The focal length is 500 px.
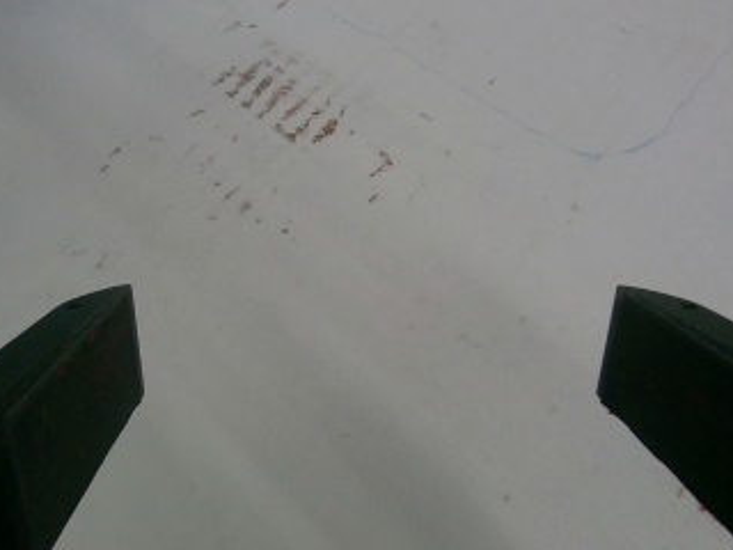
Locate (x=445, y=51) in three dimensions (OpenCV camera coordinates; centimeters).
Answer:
(4.0, -11.5, 25.9)

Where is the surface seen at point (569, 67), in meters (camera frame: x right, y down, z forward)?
(0.099, -0.102, 0.253)

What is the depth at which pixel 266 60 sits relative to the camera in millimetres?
259

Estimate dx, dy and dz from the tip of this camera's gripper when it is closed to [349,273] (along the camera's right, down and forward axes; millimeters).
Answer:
(-6, -7, 96)

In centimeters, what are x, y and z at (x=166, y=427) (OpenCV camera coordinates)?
(-7.6, 5.8, 18.3)

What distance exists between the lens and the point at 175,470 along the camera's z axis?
17.7 cm

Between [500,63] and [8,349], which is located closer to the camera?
[8,349]

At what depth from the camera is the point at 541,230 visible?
8.54 inches

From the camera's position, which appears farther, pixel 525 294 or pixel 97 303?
pixel 525 294

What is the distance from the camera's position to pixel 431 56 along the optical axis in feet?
0.85

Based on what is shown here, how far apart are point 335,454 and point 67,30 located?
0.912ft

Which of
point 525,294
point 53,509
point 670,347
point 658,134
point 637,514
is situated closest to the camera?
point 53,509

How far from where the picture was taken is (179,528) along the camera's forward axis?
0.557ft

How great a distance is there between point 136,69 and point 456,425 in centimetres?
24.0

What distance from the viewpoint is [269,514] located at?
17.2cm

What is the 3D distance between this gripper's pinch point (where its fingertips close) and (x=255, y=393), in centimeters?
9.5

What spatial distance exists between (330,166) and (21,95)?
7.00 inches

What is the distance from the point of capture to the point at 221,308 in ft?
0.67

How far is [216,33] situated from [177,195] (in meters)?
0.11

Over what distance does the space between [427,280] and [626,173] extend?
0.10 m

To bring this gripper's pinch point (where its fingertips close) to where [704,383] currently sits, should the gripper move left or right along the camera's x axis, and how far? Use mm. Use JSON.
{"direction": "right", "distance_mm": 49}

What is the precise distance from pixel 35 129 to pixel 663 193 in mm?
301

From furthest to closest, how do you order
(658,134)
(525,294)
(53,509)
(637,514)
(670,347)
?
(658,134)
(525,294)
(637,514)
(670,347)
(53,509)

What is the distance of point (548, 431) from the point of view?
184 mm

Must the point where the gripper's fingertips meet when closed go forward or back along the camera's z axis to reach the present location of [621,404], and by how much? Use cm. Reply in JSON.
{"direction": "back", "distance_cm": 1.8}

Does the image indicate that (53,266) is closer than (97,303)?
No

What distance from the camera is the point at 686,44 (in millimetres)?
258
